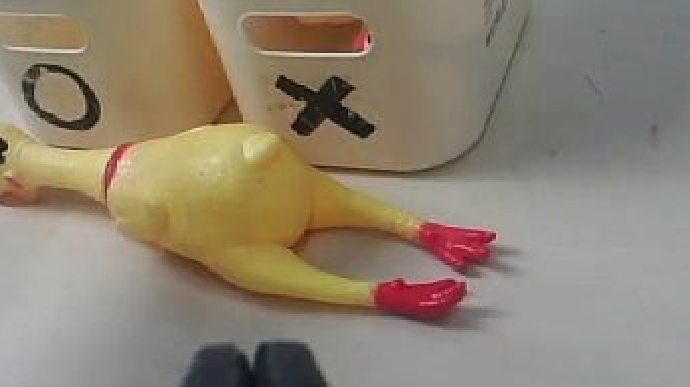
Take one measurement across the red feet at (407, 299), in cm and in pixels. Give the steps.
Actual span ≈ 4.3 cm
Edge pixels: (377, 301), (462, 298)
Apparent span = √((462 − 377)² + (301 − 298)²) = 85 px
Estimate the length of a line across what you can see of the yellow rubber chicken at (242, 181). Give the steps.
Actual span ≈ 8.5 cm
Edge pixels: (211, 270), (262, 126)
Apparent span = √((262 − 211)² + (270 − 126)²) = 153 px
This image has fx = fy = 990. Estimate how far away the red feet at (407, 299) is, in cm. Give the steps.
Distance = focal length × actual span ÷ apparent span = 990 × 4.3 ÷ 85 = 50.1 cm
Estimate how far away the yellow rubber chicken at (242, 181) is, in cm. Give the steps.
Distance = focal length × actual span ÷ apparent span = 990 × 8.5 ÷ 153 = 55.0 cm
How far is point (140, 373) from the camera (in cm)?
52.6
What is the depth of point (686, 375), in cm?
44.6
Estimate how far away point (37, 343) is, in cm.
56.6
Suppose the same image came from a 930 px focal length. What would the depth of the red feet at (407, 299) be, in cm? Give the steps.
Distance = focal length × actual span ÷ apparent span = 930 × 4.3 ÷ 85 = 47.0 cm
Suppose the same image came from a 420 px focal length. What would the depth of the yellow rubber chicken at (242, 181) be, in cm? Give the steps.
Distance = focal length × actual span ÷ apparent span = 420 × 8.5 ÷ 153 = 23.3 cm
